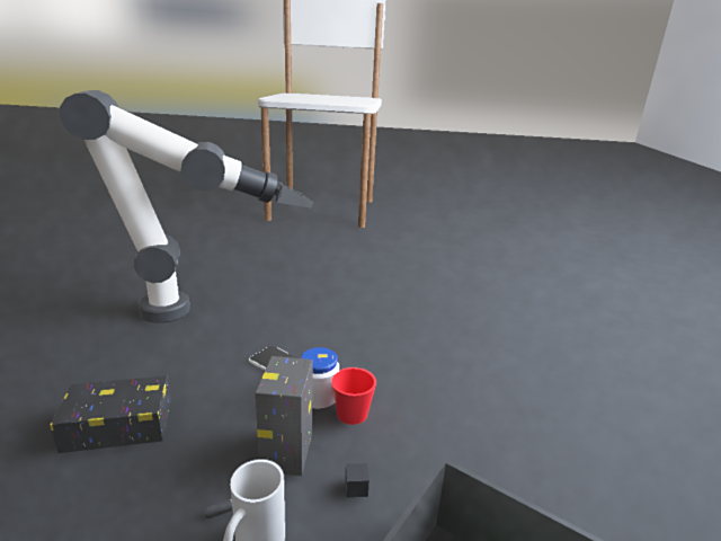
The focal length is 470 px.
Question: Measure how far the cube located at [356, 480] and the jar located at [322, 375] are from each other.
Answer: 20.7 cm

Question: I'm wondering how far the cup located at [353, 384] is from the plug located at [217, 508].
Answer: 31.5 cm

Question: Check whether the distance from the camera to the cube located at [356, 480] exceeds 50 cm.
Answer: yes

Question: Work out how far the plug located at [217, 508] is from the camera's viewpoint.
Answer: 66.5 cm

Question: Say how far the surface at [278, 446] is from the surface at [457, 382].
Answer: 42.0 cm

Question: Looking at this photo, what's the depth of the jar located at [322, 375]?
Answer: 85.2 cm

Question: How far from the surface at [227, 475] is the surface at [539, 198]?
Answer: 214.2 cm

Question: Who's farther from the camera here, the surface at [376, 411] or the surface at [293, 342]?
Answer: the surface at [293, 342]

